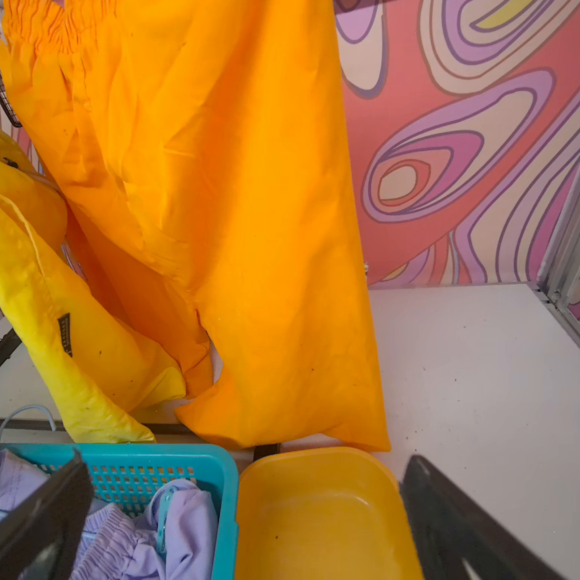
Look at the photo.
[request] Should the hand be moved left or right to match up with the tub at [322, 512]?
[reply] right
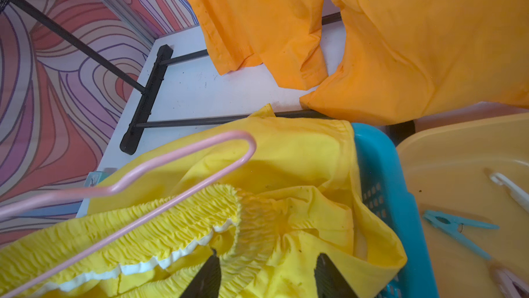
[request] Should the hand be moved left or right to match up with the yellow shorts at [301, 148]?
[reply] right
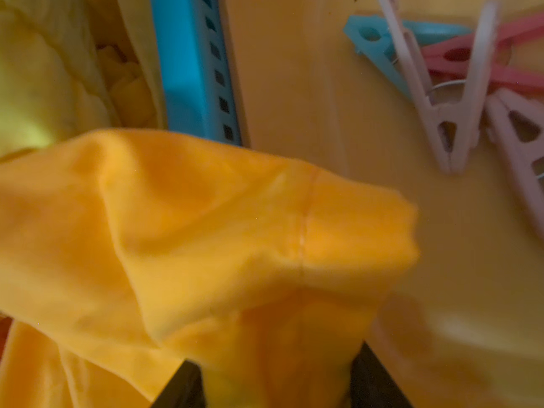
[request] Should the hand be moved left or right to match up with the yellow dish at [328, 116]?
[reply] right
